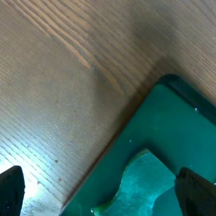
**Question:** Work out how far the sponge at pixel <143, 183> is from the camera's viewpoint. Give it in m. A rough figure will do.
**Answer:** 0.27 metres

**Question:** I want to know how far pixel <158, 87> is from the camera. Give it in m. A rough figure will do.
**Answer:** 0.30 metres

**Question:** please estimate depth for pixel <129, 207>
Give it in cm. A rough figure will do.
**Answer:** 26 centimetres

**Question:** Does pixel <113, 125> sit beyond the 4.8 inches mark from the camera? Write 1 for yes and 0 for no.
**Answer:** 1

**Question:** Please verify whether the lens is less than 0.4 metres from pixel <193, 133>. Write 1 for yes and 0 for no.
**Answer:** 1

